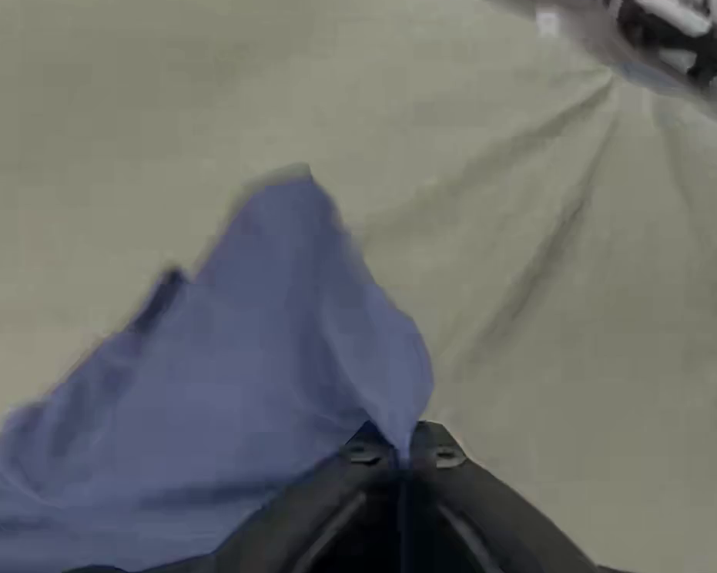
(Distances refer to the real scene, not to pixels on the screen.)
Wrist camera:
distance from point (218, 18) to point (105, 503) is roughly 42.8cm
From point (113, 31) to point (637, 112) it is 58.7cm.
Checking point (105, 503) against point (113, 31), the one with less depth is point (105, 503).
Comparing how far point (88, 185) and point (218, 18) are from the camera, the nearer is point (88, 185).
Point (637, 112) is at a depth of 41.7cm.
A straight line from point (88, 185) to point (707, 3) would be 287.0cm long.
